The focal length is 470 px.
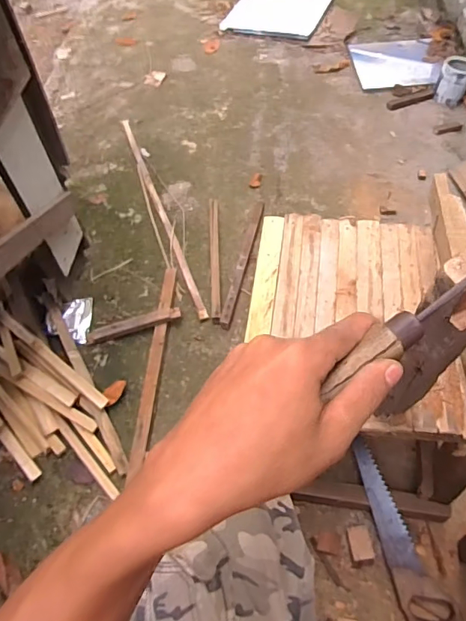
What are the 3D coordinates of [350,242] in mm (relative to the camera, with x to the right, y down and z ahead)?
(206, -119, 808)

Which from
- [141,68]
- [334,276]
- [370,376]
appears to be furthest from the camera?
[141,68]

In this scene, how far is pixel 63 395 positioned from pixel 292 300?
0.612 meters

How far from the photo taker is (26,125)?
0.998 meters

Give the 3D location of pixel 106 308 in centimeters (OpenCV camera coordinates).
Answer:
(-32.9, -0.7, 126.9)

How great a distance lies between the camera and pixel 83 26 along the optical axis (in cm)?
221.7

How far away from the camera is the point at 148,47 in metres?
2.060

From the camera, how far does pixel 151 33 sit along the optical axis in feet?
6.961

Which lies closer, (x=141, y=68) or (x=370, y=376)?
(x=370, y=376)

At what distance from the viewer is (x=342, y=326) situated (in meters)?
0.271

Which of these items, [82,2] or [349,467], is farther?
[82,2]

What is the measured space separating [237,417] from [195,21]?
7.768 ft

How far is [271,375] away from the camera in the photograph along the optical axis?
23.8 cm

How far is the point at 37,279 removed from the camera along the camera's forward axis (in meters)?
1.223

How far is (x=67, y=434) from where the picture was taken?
104.4cm

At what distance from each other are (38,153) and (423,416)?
94.1cm

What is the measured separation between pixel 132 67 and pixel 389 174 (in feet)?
3.889

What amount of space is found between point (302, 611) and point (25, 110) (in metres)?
1.006

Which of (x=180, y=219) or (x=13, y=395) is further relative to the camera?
(x=180, y=219)

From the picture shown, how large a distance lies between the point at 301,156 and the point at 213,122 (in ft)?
1.178

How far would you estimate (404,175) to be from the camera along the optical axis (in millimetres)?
1473

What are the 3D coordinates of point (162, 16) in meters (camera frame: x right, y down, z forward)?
(-0.322, -1.377, 2.221)

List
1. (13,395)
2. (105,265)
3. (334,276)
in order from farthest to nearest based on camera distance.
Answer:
(105,265) > (13,395) > (334,276)
